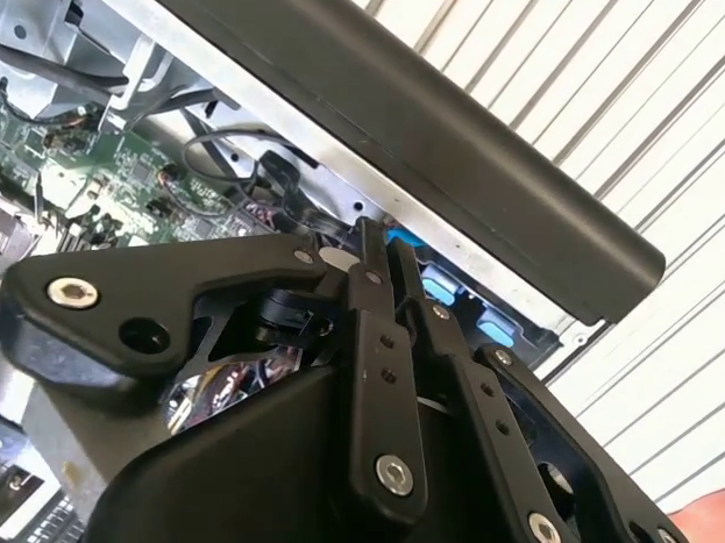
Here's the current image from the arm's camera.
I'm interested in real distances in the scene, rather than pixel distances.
need distance the point at <194, 40> to the point at <286, 314>
Roughly 4.2 inches

From the camera, how far is the point at <210, 113>?
Roughly 9.2 inches

Estimate how far from the lens the point at <286, 314> is.
Roughly 4.5 inches

Camera-to-point at <194, 40> range?
Roughly 6.1 inches

Looking at this photo, what's the depth of the point at <566, 29>?
Roughly 10.9 inches

Okay, the point at <267, 479> versus the point at <218, 29>: which one's closer to the camera?
The point at <267, 479>

